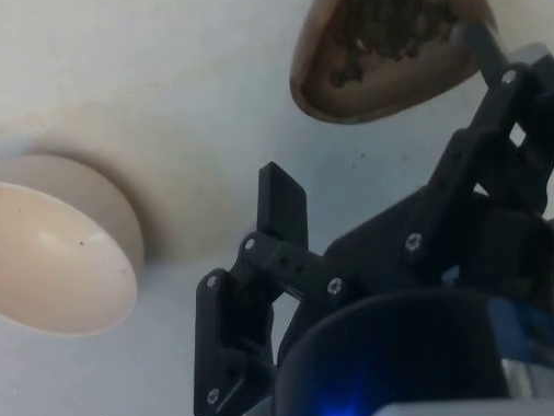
What's the distance to the surface at x=19, y=116 from the camera position?
Answer:
The range from the camera to the surface at x=19, y=116 is 375 mm.
Is the bowl at x=41, y=257 at a shallower depth than the beans at x=385, y=16? Yes or no?
Answer:
no
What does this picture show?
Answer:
It shows a black robotic gripper above a pale surface, with a brown dish of small dark pieces and a cream bowl nearby.
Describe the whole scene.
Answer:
A black robotic gripper with open fingers reaches over a pale surface. At the top is a brown, rounded-triangular dish holding small dark pieces, and at the left is a cream bowl, partly cut off by the edge of the photo. A few tiny dark specks lie on the surface, and a blue glow shows at the bottom.
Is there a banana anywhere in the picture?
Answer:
No, there is no banana in view.
